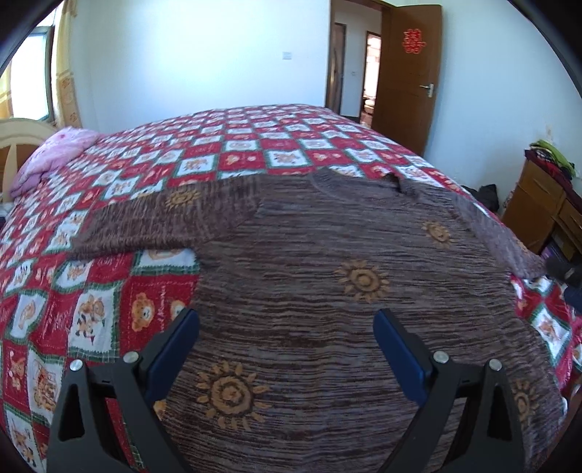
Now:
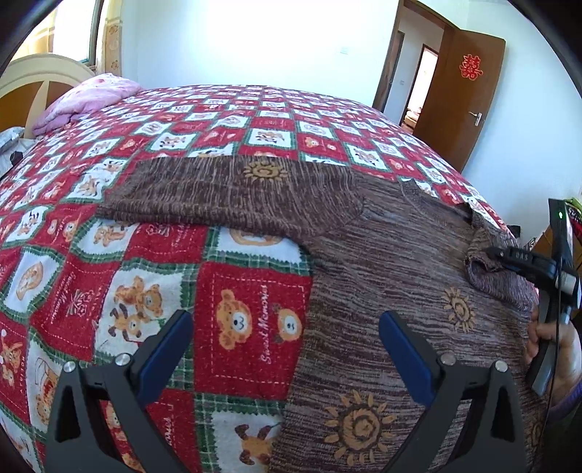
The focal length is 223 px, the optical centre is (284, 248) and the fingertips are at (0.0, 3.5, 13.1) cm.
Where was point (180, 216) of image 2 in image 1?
[117, 248]
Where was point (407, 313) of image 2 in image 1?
[286, 291]
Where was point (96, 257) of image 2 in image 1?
[69, 289]
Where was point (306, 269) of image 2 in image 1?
[197, 269]
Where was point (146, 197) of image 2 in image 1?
[98, 239]
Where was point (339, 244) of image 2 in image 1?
[227, 244]
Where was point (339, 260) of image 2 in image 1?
[218, 257]
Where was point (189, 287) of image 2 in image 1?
[117, 294]
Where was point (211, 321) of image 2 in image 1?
[129, 314]
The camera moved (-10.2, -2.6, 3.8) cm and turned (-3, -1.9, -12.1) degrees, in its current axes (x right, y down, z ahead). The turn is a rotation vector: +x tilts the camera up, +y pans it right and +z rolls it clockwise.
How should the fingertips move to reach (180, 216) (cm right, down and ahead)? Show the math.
In image 1: (117, 248)
Lens distortion: too large to triangulate
Depth by eye ≈ 19.4 cm
Right of the camera ≈ -9.9 cm
Down from the camera ≈ -3.0 cm
From the fingertips = (right, down, depth) - fingertips = (-9.9, -3.0, 19.4) - (0.0, 3.5, 13.1) = (-9.9, -6.5, 6.3) cm
If I closed now, would that point be between the fingertips? no
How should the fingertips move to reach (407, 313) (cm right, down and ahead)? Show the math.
In image 1: (286, 291)
Lens distortion: too large to triangulate
Depth by eye ≈ 16.2 cm
Right of the camera ≈ 10.3 cm
Down from the camera ≈ 5.5 cm
From the fingertips = (right, down, depth) - fingertips = (10.3, 5.5, 16.2) - (0.0, 3.5, 13.1) = (10.3, 2.0, 3.1) cm
If I closed now, would that point be between the fingertips? no
